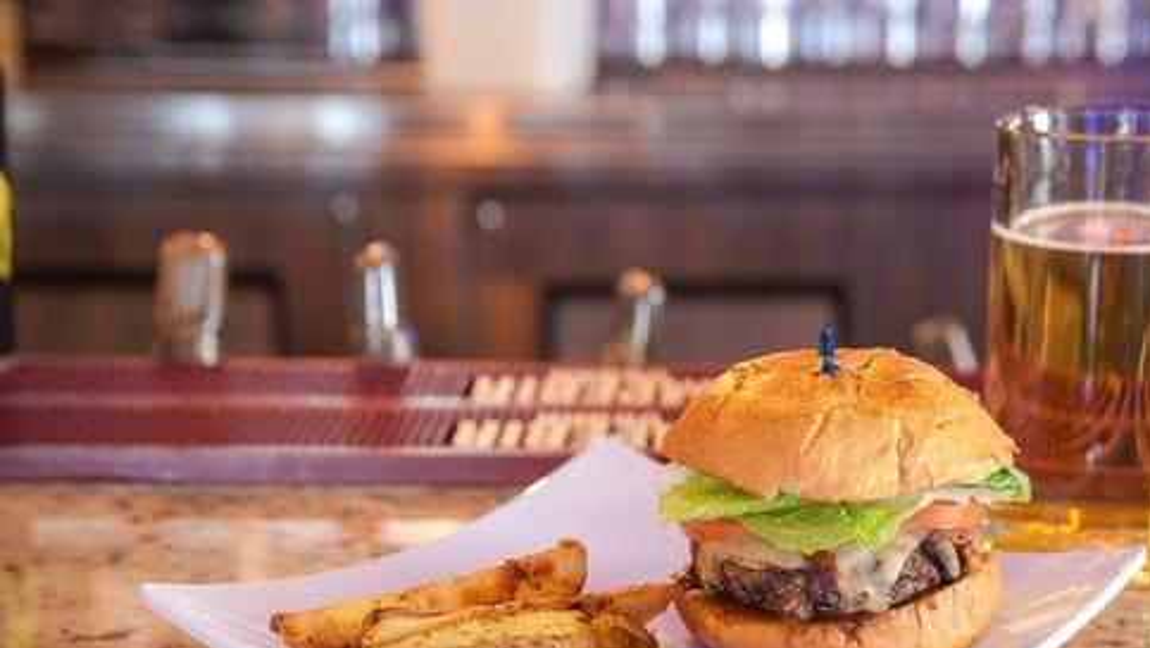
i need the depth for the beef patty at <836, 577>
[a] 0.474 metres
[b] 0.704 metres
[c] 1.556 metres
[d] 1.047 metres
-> d
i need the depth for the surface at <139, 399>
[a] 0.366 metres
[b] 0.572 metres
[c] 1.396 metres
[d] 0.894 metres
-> c
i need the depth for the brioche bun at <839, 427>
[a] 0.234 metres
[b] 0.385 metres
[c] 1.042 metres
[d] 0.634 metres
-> c
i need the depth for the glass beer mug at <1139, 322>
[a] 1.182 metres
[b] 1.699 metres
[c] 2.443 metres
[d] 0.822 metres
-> a
